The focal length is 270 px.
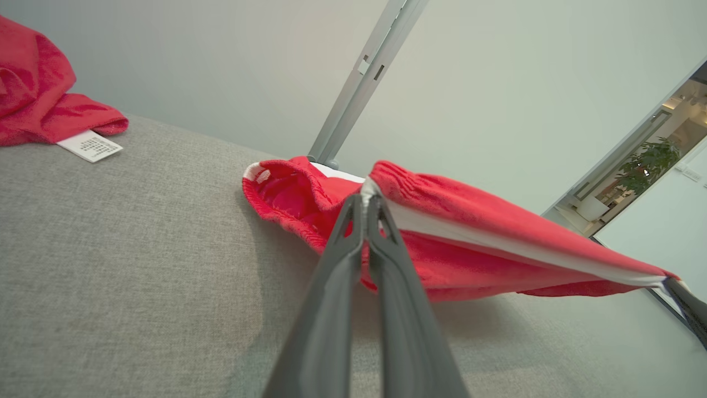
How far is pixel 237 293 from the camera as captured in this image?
0.170 m

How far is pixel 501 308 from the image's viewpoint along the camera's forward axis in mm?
320

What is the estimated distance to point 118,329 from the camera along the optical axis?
127mm

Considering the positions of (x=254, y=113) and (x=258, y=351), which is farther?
(x=254, y=113)

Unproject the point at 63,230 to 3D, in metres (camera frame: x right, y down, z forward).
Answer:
(-0.161, 0.018, 0.145)

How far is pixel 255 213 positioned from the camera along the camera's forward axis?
9.14 inches

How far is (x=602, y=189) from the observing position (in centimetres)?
358.0

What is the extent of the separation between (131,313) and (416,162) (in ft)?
2.423

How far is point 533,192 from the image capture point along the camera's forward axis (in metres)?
1.009

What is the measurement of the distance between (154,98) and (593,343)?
2.761 ft

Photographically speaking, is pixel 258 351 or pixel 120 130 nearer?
pixel 258 351

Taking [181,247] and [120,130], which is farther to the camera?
[120,130]

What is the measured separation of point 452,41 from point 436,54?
44 millimetres

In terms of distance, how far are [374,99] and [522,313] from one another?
50.8cm

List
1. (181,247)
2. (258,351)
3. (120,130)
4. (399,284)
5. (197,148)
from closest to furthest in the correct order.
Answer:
1. (399,284)
2. (258,351)
3. (181,247)
4. (120,130)
5. (197,148)

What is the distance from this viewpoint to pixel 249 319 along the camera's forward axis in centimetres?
16.3

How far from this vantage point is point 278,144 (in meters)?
0.631

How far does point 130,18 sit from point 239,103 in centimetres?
21.1

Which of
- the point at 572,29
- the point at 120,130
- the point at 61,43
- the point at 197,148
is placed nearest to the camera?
the point at 120,130

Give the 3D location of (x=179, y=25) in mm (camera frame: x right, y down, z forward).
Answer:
(-293, -293, 437)

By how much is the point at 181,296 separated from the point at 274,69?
1.597ft

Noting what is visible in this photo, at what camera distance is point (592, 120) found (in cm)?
84.5

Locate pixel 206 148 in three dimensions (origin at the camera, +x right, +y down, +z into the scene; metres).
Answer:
(-0.149, -0.053, 0.275)
